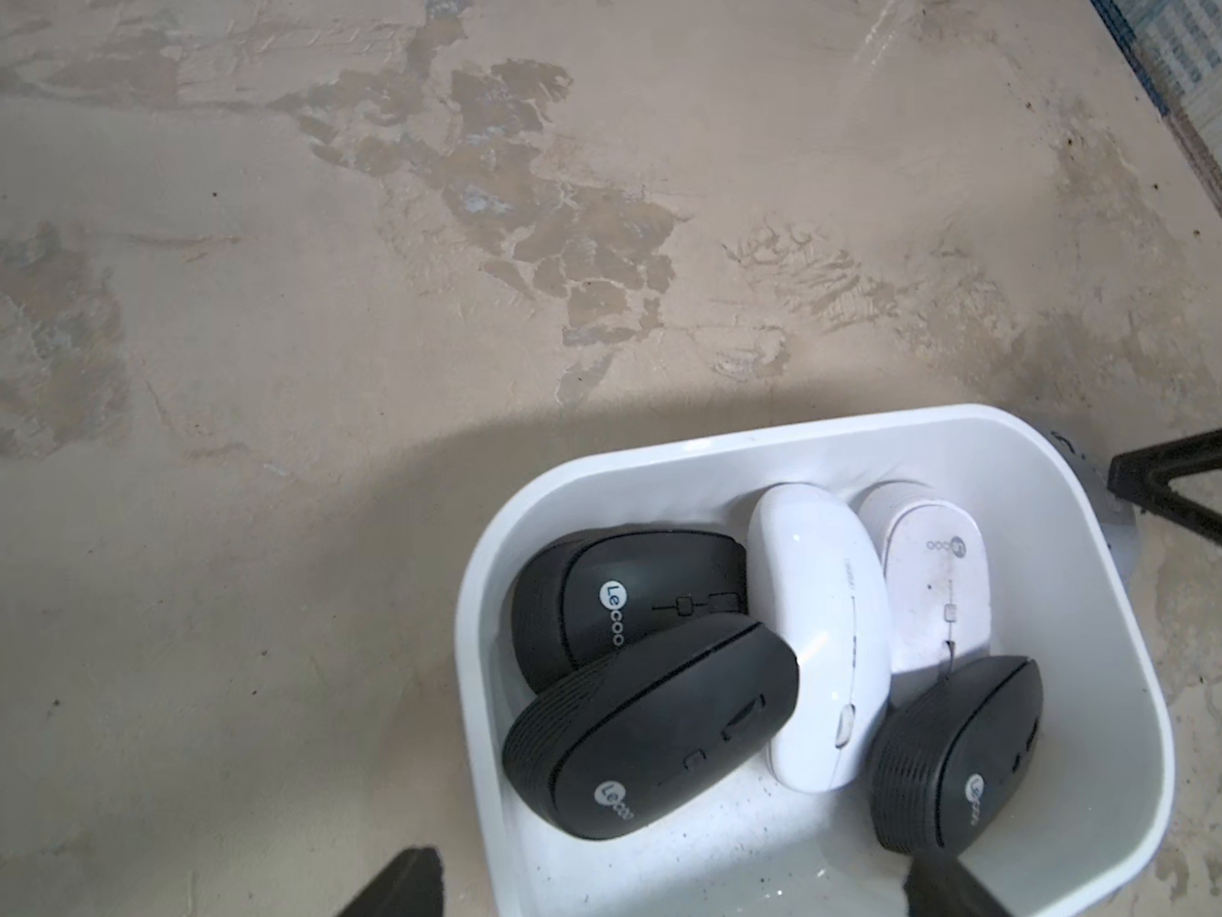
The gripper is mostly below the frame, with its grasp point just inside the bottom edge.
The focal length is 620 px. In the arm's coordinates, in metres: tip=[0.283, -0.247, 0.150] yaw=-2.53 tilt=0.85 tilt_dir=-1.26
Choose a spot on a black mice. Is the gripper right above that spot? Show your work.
Black mice: pixel (648, 730)
Where the gripper would land: (584, 826)
Gap right in the picture ~ 0.014 m
Gap up in the picture ~ 0.025 m
Picture right, in the arm's axes = (cos(yaw), sin(yaw)) = (cos(-2.53), sin(-2.53)) = (-0.819, -0.574)
Picture up, in the arm's axes = (-sin(yaw), cos(yaw)) = (0.574, -0.819)
Move = gap right * picture right + gap up * picture up = 0.014 * (-0.819, -0.574) + 0.025 * (0.574, -0.819) = (0.003, -0.029) m
Goal = tip + move = (0.283, -0.247) + (0.003, -0.029) = (0.286, -0.276) m
Distance to move = sqrt(0.003**2 + (-0.029)**2) = 0.029 m
Lined up (within 0.02 m)? 0.029 >= 0.02, so no
